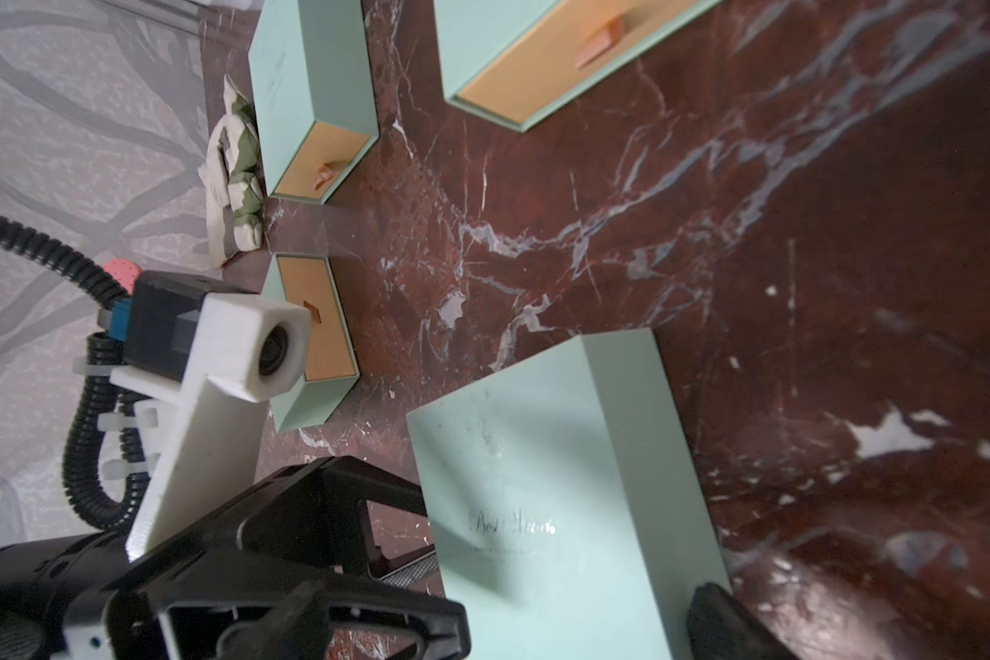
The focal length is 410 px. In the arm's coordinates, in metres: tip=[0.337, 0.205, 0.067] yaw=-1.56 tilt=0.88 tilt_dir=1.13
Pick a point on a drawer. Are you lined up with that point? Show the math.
Drawer: pixel (538, 69)
Going straight down, the gripper lands at: (564, 563)
Gap right in the image ~ -0.023 m
Gap up in the image ~ 0.128 m
Image right, in the arm's axes = (cos(yaw), sin(yaw)) = (cos(-1.56), sin(-1.56)) = (0.011, -1.000)
Image up, in the arm's axes = (-sin(yaw), cos(yaw)) = (1.000, 0.011)
Move = gap right * image right + gap up * image up = -0.023 * (0.011, -1.000) + 0.128 * (1.000, 0.011) = (0.128, 0.024) m
Target = tip + move = (0.337, 0.205) + (0.128, 0.024) = (0.465, 0.229) m
Length of the move = sqrt(0.128**2 + 0.024**2) = 0.130 m
Lined up (within 0.02 m)? 0.130 >= 0.02, so no
